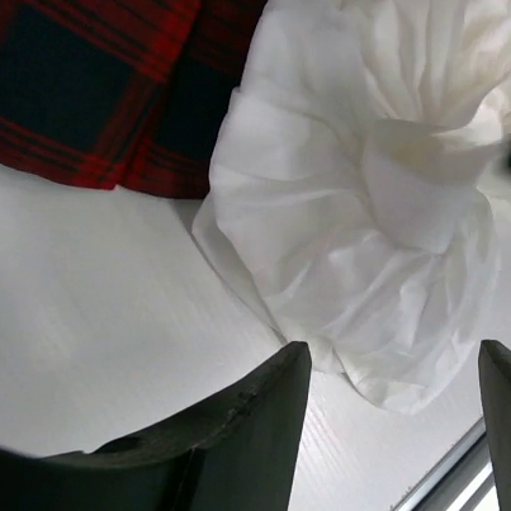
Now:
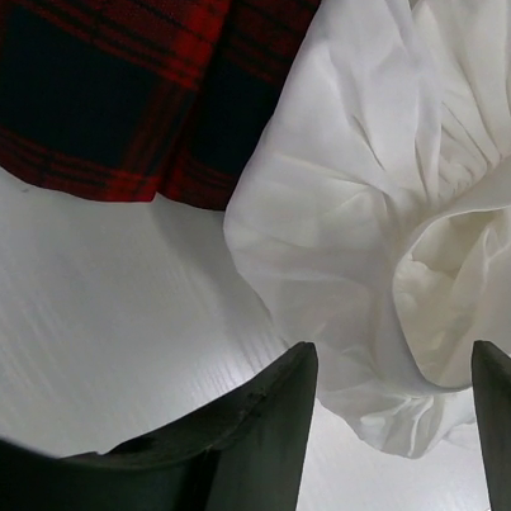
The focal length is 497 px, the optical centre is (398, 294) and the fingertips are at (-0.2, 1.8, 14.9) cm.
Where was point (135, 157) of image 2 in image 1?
[105, 144]
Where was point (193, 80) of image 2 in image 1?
[163, 75]
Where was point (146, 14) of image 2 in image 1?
[131, 17]
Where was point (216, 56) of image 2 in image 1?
[183, 55]
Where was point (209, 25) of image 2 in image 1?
[180, 29]
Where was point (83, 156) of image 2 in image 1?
[63, 139]
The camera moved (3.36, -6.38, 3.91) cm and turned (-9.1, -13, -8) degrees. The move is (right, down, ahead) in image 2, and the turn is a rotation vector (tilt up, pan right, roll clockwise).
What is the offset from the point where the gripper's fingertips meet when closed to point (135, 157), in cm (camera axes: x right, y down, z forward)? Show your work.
Match in image 1: (105, 144)
Lens distortion: small
With the camera's turn undone = (105, 144) rotated by (9.1, 13, 8) degrees = (255, 41)
Disparity in x = 255 − 135 = 120 px
Pixels from centre = 255 − 398 = -143 px
Depth = (focal length × move right − pixels from centre × move ahead) / disparity = (497 × 3.36 − (-143) × 3.91) / 120 = (1669.92 − (-559.13)) / 120 = 2229.05 / 120 = 18.6 cm
Right of the camera ≈ -10.0 cm
Down from the camera ≈ -5.2 cm
Offset = (right, down, depth) − fingertips = (-10.0, -5.2, 18.6) − (-0.2, 1.8, 14.9) = (-9.8, -7.0, 3.7) cm
Between the fingers? no
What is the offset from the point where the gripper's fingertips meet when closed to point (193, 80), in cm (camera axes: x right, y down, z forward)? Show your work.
Match in image 1: (163, 75)
Lens distortion: small
With the camera's turn undone = (163, 75) rotated by (9.1, 13, 8) degrees = (313, -31)
Disparity in x = 313 − 193 = 120 px
Pixels from centre = 313 − 398 = -85 px
Depth = (focal length × move right − pixels from centre × move ahead) / disparity = (497 × 3.36 − (-85) × 3.91) / 120 = (1669.92 − (-332.35)) / 120 = 2002.27 / 120 = 16.7 cm
Right of the camera ≈ -7.0 cm
Down from the camera ≈ -7.3 cm
Offset = (right, down, depth) − fingertips = (-7.0, -7.3, 16.7) − (-0.2, 1.8, 14.9) = (-6.8, -9.1, 1.8) cm
Between the fingers? no
